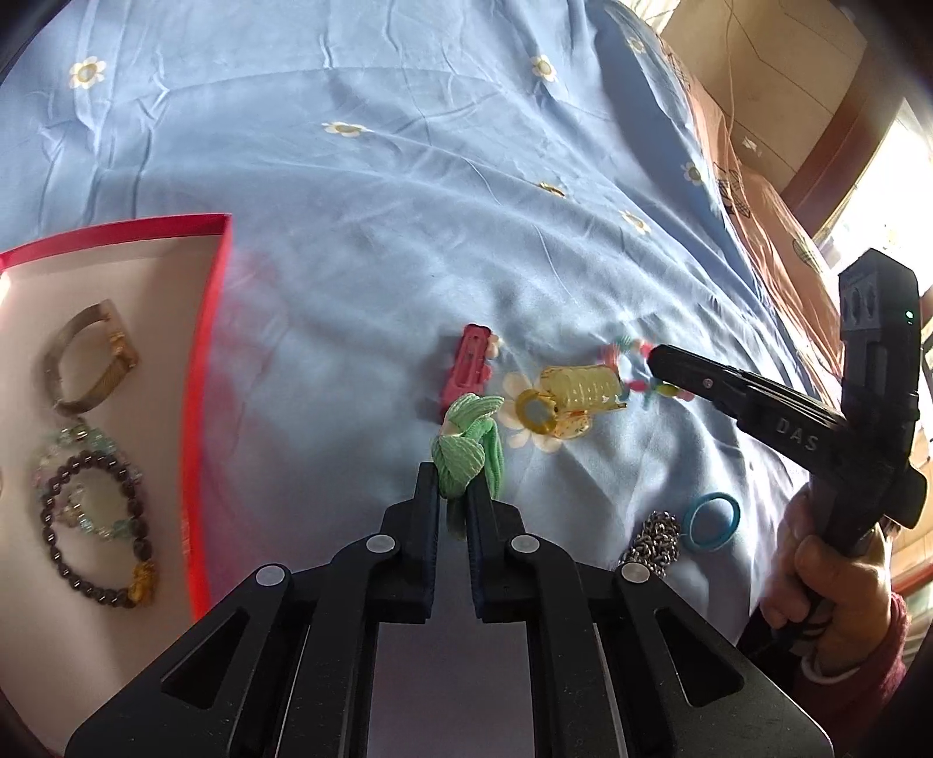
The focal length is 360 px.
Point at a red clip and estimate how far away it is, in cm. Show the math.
Pixel: (467, 368)
Endpoints: (452, 366), (488, 379)
Apparent span = sqrt((488 - 452)^2 + (379 - 366)^2) = 38 px
Physical span: about 1.8 cm
Depth = focal length * physical span / apparent span = 360 * 1.8 / 38 = 17.1 cm
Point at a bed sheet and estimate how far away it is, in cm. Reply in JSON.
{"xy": [409, 175], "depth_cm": 24.9}
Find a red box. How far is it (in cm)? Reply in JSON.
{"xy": [164, 389], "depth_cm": 12.1}
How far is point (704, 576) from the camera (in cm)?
13.9
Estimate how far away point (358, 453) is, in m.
0.14
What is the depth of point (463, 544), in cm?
12.6
